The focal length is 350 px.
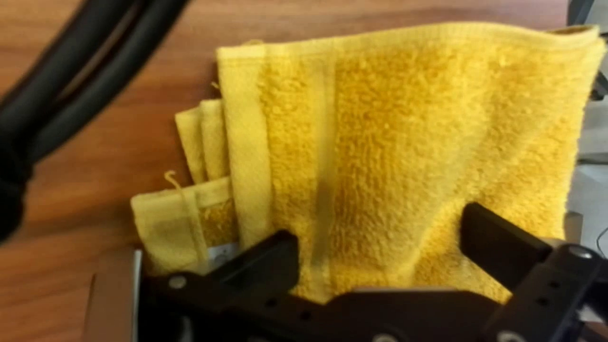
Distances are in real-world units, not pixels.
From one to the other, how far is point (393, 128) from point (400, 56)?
0.077ft

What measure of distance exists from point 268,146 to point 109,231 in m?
0.066

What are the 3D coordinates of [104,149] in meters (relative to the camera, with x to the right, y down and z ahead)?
(-0.070, -0.008, 0.121)

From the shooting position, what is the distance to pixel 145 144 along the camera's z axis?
0.125 meters

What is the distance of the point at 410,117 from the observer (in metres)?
0.119

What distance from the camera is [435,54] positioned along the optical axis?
0.371 feet

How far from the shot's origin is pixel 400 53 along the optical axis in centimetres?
11.5

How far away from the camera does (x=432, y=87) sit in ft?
0.382

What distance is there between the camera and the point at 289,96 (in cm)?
12.2

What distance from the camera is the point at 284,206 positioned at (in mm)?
131

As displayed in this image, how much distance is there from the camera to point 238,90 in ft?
0.393

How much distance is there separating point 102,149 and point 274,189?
6.1cm

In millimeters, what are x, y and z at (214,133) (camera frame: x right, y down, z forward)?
(-33, -14, 125)

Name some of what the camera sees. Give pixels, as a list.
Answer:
- yellow towel (403, 118)

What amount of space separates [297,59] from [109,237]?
0.094 m
